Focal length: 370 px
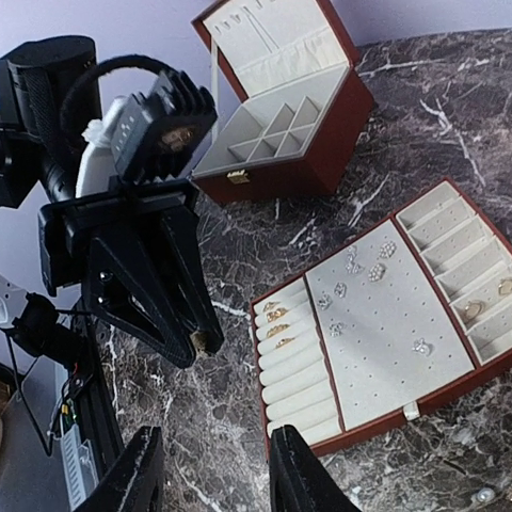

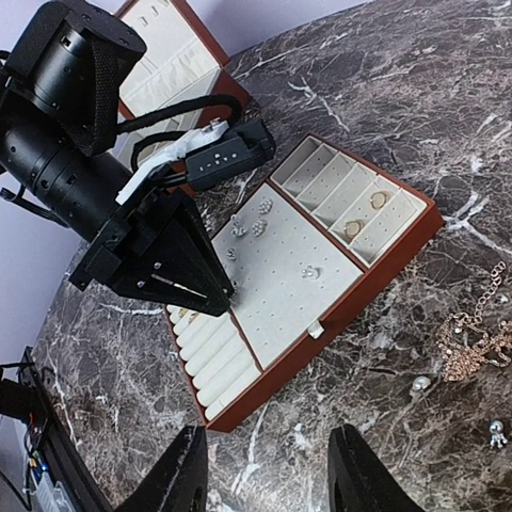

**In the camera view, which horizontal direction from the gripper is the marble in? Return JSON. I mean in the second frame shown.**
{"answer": "right"}

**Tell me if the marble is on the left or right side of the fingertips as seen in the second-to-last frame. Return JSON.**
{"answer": "right"}

